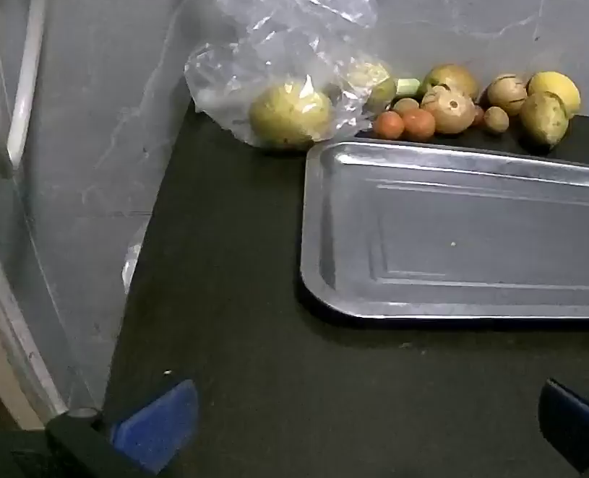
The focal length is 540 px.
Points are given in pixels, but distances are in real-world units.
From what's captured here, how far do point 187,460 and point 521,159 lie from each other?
0.368m

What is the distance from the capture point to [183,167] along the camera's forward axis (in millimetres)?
447

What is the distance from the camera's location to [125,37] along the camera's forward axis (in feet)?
1.737

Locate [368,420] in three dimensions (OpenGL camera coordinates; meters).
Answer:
(0.036, -0.094, -0.267)

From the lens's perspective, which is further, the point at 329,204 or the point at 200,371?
the point at 329,204

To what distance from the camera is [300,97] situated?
439mm

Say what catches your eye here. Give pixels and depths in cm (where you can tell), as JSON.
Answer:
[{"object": "yellow-green fruit", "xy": [290, 116], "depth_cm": 43.8}, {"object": "bare steel tray", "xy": [502, 307], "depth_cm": 31.9}, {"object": "clear plastic bag", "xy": [278, 40]}, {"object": "table", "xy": [235, 329], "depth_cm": 31.2}, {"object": "yellow lemon", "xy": [556, 91], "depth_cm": 52.7}]

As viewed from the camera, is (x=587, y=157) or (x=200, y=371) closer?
(x=200, y=371)

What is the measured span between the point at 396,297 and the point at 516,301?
0.082 m

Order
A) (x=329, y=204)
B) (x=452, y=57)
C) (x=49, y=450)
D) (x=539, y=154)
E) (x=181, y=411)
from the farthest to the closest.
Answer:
(x=452, y=57), (x=539, y=154), (x=329, y=204), (x=181, y=411), (x=49, y=450)

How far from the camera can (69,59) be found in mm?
539

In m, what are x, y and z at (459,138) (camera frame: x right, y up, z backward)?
(0.159, 0.098, -0.504)

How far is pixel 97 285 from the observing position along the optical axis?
73.7 centimetres

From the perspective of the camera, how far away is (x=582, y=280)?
350 millimetres

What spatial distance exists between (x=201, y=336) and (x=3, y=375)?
19.91 inches

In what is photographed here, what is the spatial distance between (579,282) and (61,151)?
0.570 meters

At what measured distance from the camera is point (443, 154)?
0.444 metres

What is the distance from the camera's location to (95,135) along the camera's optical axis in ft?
1.965
